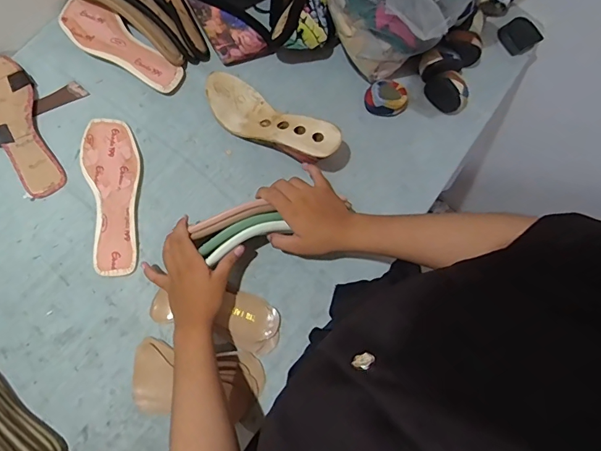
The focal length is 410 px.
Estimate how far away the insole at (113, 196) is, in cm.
62.5
